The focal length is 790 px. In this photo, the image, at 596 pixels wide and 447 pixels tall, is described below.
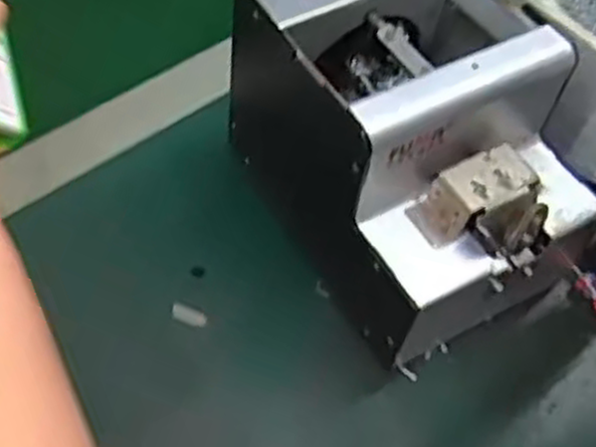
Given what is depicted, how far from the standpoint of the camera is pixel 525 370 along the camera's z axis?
0.471 meters

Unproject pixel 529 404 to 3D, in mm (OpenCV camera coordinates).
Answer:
(122, 96, 461)

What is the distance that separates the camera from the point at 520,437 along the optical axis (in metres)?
0.451

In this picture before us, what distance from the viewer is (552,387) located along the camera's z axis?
0.467 m

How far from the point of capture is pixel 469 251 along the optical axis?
16.30 inches

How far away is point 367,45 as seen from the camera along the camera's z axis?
0.453 metres

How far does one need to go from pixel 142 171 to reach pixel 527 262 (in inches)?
9.08

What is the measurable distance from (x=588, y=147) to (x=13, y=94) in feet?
1.171

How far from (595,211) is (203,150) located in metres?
0.227

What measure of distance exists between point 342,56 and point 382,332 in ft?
0.524

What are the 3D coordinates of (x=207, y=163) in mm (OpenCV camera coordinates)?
(-59, -39, 500)

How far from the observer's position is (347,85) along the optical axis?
0.484 m

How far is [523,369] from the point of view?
471mm

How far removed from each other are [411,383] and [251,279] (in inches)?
4.23

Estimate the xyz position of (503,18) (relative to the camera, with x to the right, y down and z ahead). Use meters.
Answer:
(0.109, -0.112, 0.436)

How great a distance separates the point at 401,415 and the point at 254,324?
0.094 metres

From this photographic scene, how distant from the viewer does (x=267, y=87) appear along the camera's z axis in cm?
48.8

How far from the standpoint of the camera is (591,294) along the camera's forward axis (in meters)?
0.493
